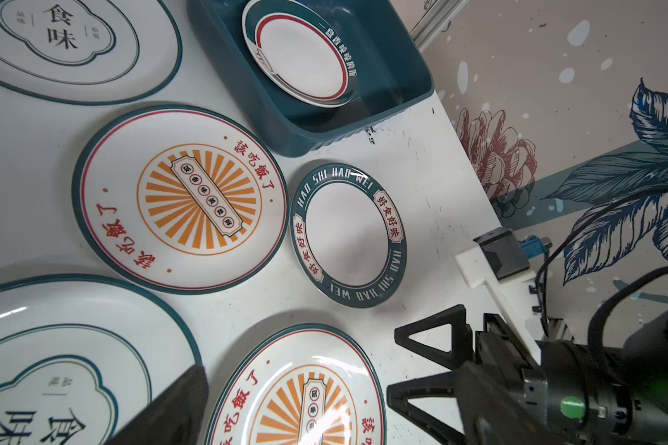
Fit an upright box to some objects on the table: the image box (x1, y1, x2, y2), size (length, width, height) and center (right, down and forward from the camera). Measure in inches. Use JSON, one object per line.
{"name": "white plate with orange sunburst", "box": [72, 105, 288, 294], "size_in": [6.8, 6.8, 0.6], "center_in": [-5.3, -0.9, 10.1]}

